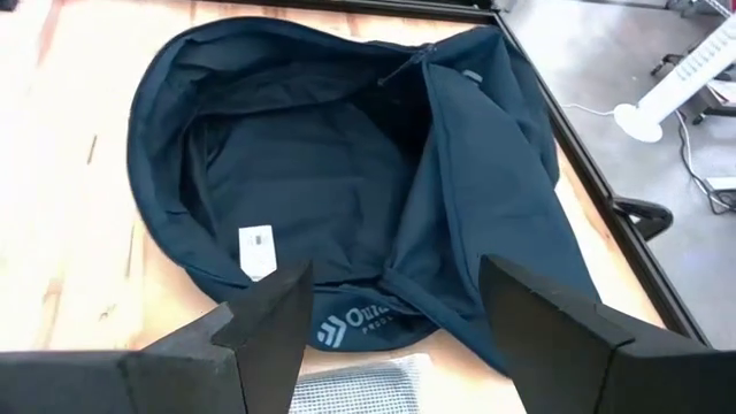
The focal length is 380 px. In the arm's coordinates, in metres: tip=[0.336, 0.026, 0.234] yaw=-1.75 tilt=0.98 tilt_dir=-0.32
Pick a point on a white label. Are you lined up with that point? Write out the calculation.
White label: at (255, 248)
Going straight down, the gripper lands at: (319, 398)
Error right in the picture ≈ -0.070 m
Error up in the picture ≈ 0.129 m
Picture right, in the arm's axes = (cos(yaw), sin(yaw)) = (cos(-1.75), sin(-1.75)) = (-0.178, -0.984)
Picture up, in the arm's axes = (-sin(yaw), cos(yaw)) = (0.984, -0.178)
Move = error right × picture right + error up × picture up = -0.070 × (-0.178, -0.984) + 0.129 × (0.984, -0.178) = (0.139, 0.046) m
New position = tip + move = (0.336, 0.026) + (0.139, 0.046) = (0.475, 0.072) m
Length of the move = √(0.139² + 0.046²) = 0.146 m
Lined up (within 0.02 m)? 0.146 ≥ 0.02, so no
